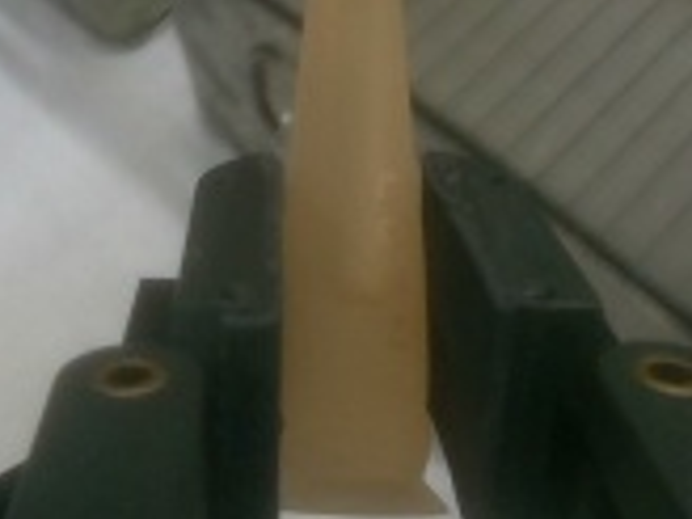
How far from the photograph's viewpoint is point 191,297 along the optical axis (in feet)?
0.24

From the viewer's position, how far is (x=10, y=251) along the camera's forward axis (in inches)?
8.93

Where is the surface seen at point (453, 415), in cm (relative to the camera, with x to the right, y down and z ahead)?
(0.9, 1.3, 8.3)

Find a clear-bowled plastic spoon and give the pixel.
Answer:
(348, 166)

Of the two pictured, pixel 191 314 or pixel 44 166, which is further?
pixel 44 166

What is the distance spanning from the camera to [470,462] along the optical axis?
80 millimetres

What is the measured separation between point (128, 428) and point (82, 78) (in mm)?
204

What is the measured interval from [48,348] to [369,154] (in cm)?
14.9

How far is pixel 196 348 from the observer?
72mm

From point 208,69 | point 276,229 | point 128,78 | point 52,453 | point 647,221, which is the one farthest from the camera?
point 128,78

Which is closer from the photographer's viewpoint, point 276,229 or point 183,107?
point 276,229

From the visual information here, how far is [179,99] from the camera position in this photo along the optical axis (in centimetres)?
24.6

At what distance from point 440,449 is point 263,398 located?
23mm

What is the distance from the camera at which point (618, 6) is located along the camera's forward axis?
0.26 metres

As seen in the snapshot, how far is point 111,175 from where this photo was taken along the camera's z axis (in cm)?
23.6

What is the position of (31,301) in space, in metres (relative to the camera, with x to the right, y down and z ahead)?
(-0.077, 0.010, 0.221)

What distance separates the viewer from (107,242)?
0.747 feet

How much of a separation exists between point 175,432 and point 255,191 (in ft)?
0.11
